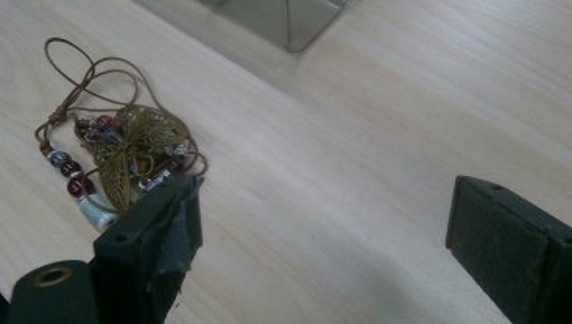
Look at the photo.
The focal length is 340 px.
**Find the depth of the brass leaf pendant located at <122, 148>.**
around 14.9 cm

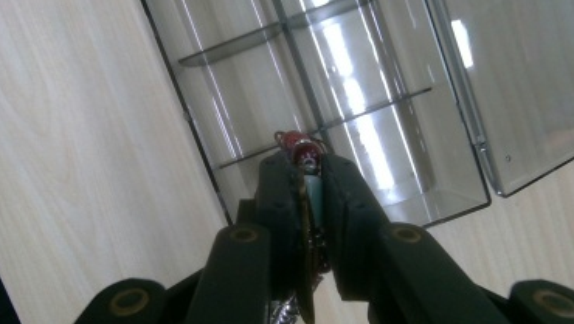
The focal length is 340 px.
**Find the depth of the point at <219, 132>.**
around 20.0 cm

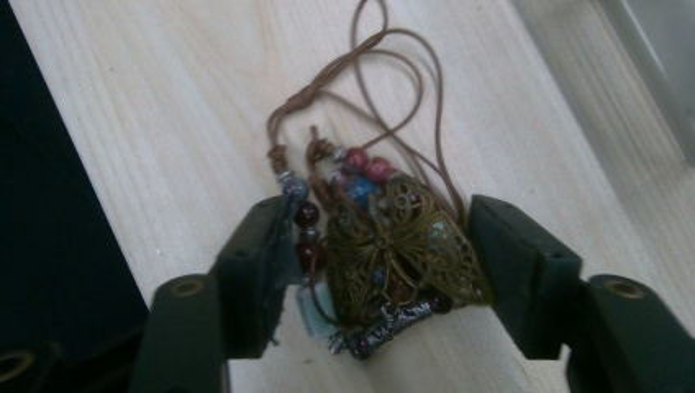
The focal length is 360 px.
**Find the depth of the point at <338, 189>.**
around 10.3 cm

